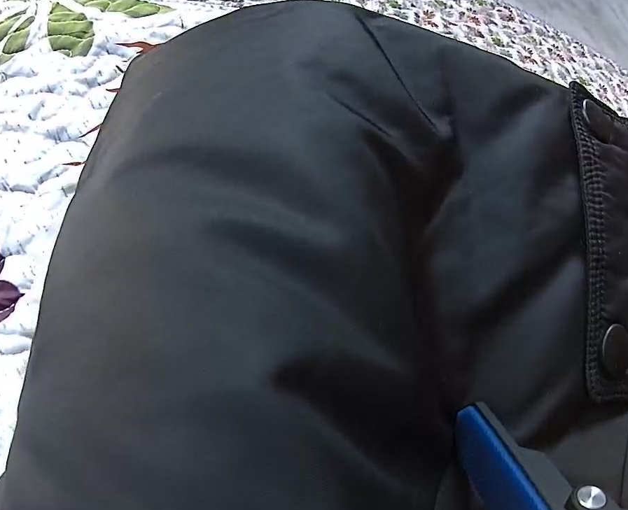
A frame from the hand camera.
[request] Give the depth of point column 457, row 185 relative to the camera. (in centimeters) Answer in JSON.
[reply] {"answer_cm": 12.6}
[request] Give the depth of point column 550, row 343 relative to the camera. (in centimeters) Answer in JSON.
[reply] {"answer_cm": 11.6}
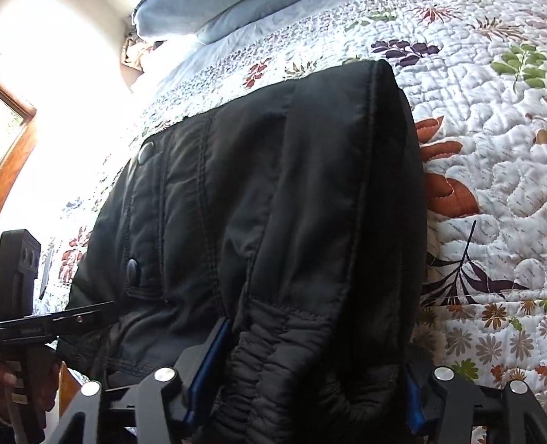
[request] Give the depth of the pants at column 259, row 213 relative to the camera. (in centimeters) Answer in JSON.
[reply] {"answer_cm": 10.3}
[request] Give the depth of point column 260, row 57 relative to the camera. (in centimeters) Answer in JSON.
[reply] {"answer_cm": 47.7}
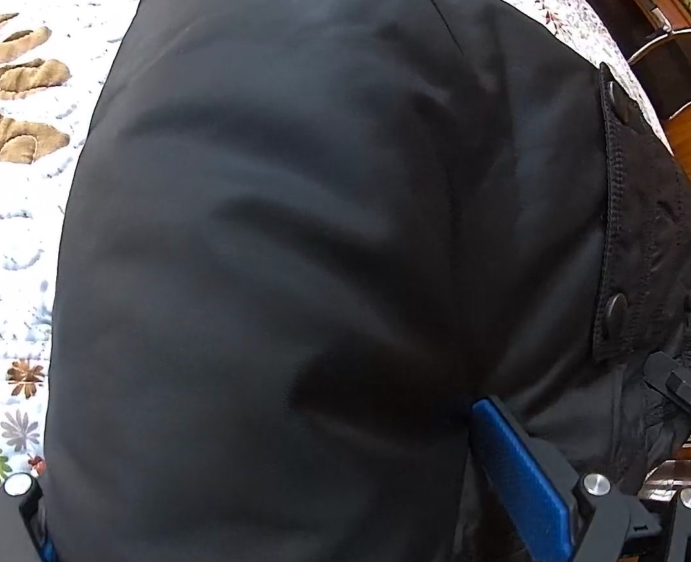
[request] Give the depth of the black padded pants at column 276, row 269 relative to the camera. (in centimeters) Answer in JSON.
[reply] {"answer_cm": 7.6}
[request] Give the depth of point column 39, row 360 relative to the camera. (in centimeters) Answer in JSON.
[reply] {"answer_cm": 14.4}
